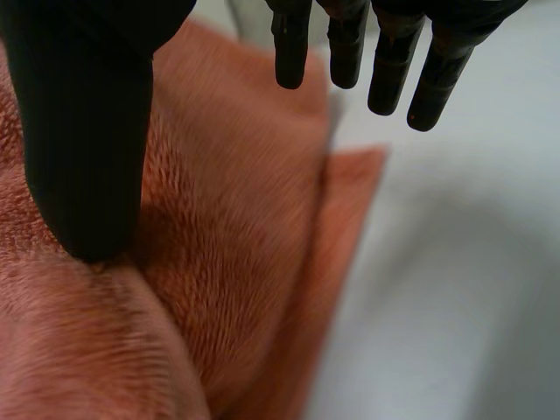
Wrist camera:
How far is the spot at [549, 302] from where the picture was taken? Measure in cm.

I'd estimate 21.8 centimeters.

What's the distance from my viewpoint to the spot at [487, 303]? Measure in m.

Maybe 0.233 meters.

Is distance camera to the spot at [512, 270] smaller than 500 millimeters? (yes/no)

Yes

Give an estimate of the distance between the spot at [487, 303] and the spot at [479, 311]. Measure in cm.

0.8 centimeters

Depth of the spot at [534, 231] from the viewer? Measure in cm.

Close to 25.3 centimeters.

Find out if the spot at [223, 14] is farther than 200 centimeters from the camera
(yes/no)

No

